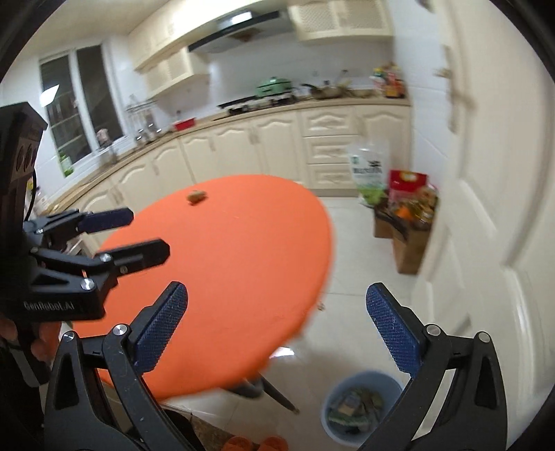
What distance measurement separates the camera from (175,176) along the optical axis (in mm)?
1957

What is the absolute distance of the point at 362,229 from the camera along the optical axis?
135.0 centimetres

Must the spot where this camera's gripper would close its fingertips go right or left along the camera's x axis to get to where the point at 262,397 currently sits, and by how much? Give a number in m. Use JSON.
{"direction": "left", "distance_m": 0.055}

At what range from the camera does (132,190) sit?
1477mm

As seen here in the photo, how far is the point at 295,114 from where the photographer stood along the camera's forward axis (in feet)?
4.764

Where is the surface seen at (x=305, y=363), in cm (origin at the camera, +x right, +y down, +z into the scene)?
(12.3, 58.6, 74.6)

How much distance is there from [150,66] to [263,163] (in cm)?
187.5

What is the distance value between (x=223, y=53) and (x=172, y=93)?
35.56 inches

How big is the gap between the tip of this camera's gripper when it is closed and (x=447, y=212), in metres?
0.660

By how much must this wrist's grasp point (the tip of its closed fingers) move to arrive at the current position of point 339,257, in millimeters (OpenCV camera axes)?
(370, 165, 1075)

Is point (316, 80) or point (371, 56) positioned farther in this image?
point (316, 80)

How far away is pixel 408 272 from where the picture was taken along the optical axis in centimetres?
95.3

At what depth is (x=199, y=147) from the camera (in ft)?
6.214

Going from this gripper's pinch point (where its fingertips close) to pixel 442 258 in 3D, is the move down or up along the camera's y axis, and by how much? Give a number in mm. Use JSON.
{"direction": "down", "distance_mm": 80}

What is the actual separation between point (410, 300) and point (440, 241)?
437mm

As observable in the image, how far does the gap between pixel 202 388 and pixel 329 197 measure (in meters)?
1.727

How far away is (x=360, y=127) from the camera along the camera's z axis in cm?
131.6

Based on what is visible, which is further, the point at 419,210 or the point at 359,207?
the point at 359,207

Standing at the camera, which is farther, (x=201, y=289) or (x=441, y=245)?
(x=441, y=245)

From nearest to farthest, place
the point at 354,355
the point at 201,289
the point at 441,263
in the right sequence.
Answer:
the point at 201,289 < the point at 441,263 < the point at 354,355

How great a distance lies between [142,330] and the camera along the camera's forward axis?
6.5 centimetres

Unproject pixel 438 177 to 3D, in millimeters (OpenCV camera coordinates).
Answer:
(828, -232, 835)

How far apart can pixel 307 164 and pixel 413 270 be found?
44.32 inches

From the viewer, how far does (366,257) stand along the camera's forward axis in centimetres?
114.8

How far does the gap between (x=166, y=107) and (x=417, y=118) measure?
110.22 inches

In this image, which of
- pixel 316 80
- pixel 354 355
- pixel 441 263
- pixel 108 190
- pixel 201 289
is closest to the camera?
pixel 201 289

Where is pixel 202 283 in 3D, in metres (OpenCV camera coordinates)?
(-0.099, 0.081, 0.265)
